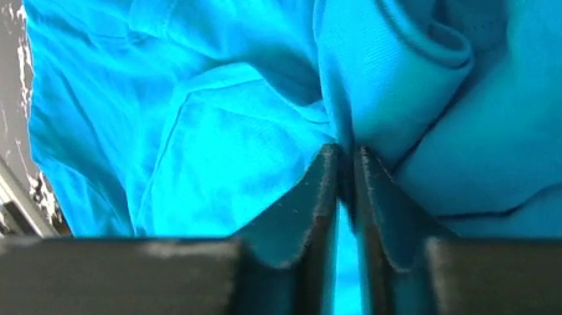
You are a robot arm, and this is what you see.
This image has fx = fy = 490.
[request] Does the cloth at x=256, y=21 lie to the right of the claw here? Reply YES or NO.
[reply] NO.
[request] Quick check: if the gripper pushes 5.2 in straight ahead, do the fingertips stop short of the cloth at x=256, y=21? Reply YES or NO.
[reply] NO.
